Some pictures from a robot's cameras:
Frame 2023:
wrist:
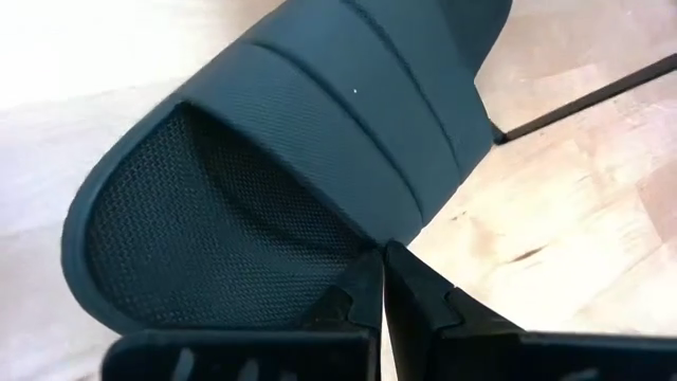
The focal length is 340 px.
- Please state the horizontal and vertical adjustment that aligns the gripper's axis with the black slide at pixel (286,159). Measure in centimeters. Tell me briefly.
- 2.6cm to the left and 3.1cm up, roughly.
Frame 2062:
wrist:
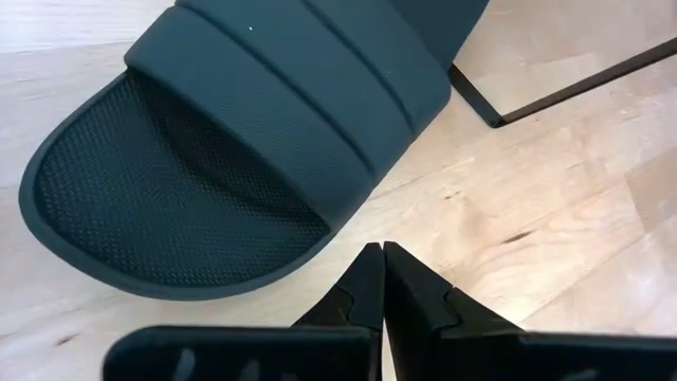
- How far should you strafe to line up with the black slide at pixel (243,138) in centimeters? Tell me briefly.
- I'd say 3.8cm to the left.
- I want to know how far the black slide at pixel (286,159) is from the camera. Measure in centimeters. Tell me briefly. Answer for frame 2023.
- Approximately 9.7cm.
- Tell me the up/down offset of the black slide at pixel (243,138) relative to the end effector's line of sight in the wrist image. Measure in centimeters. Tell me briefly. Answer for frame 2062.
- Moving 3.7cm up aligns it.
